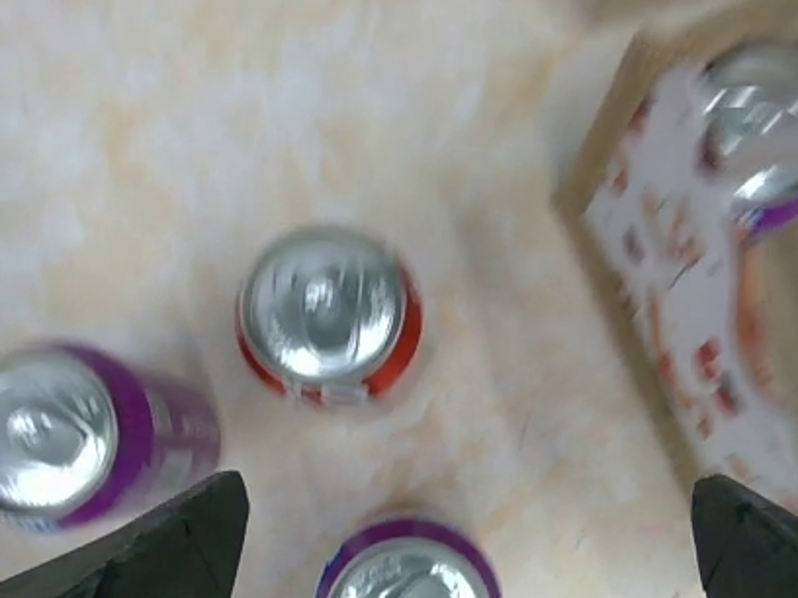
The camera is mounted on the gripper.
| remaining stroke from the jaw tips to the red can at (327,319) | 4 inches |
| the red can at (327,319) L-R distance from jaws | left: 2 inches |
| depth of the purple can at (67,436) | 10 inches |
| lateral correction for the purple can at (67,436) | left: 5 inches |
